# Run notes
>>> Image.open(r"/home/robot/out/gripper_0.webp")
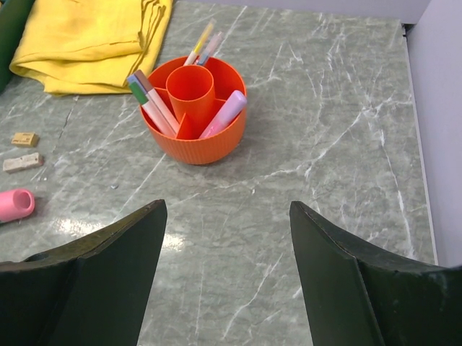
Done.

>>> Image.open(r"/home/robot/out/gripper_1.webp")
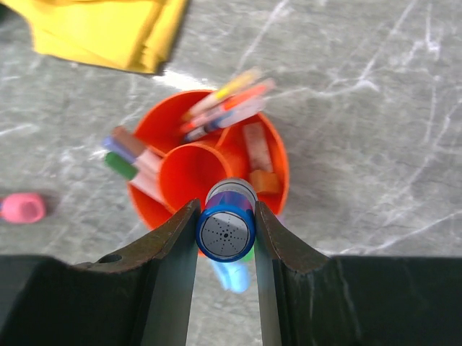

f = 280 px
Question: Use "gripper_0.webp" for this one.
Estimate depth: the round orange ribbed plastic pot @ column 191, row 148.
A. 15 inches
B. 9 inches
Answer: A. 15 inches

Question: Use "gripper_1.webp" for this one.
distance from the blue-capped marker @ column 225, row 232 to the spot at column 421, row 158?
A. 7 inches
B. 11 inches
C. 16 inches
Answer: B. 11 inches

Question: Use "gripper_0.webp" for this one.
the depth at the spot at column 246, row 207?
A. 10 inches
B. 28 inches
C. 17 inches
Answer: C. 17 inches

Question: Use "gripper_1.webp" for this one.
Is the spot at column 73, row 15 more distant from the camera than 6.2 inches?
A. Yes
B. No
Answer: A. Yes

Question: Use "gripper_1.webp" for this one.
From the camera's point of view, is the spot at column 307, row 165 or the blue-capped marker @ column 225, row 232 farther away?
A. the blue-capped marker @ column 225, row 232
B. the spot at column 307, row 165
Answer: B. the spot at column 307, row 165

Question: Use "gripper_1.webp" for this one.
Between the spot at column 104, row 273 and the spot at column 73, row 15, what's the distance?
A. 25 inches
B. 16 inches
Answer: B. 16 inches

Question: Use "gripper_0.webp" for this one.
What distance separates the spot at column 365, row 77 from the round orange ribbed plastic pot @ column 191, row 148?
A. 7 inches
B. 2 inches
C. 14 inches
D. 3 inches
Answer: C. 14 inches

